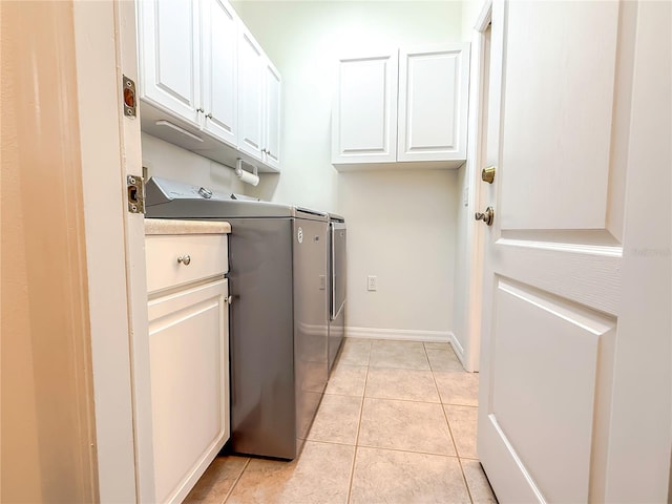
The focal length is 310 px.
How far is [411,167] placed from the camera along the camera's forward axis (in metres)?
2.28

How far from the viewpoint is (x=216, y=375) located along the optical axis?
103cm

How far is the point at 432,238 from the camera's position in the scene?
2402 mm

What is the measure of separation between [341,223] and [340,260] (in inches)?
11.8

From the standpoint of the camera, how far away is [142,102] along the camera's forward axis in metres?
1.17

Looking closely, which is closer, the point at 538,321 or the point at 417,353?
the point at 538,321

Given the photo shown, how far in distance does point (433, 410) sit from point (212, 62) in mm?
2039

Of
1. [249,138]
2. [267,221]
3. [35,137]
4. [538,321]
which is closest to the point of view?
[35,137]

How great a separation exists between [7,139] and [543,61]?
1001 mm

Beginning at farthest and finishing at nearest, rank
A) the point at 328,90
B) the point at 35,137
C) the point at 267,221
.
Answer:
the point at 328,90, the point at 267,221, the point at 35,137

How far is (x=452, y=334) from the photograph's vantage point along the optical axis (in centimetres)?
238

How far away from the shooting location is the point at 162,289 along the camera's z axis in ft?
2.50

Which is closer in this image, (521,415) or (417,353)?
(521,415)

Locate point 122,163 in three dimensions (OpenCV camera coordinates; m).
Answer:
(-0.31, -0.13, 0.44)

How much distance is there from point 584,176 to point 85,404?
90 cm

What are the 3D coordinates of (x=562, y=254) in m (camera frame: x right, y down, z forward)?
(0.48, 0.01, 0.66)

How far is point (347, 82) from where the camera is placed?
2.11m

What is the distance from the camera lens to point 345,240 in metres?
2.46

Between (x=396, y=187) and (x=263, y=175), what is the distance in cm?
110

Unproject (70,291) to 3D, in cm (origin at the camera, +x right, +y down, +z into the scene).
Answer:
(-33, 5, 39)

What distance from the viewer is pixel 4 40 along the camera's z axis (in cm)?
34

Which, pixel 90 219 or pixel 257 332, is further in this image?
pixel 257 332

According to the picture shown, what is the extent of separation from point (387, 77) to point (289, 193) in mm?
1110
